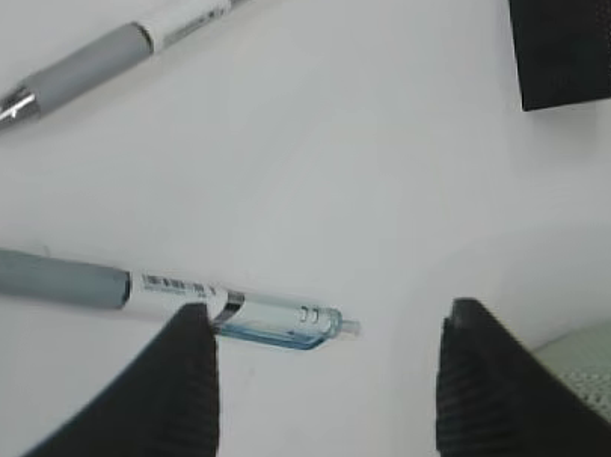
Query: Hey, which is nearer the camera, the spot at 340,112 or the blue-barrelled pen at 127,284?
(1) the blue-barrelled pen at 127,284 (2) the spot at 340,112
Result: 1
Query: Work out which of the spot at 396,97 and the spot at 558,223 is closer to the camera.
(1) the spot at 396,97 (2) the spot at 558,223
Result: 1
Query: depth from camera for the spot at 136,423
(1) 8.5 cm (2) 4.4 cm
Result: 1
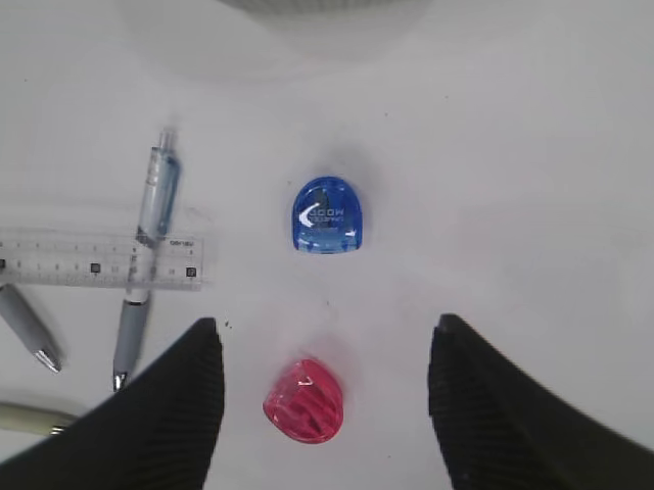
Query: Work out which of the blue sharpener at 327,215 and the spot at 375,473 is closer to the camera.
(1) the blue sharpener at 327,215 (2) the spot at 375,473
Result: 1
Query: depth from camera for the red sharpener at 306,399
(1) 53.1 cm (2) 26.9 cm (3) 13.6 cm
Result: 2
